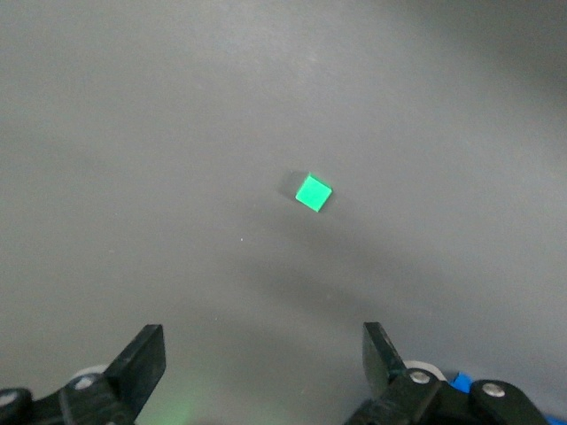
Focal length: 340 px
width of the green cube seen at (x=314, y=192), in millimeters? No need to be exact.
39 millimetres

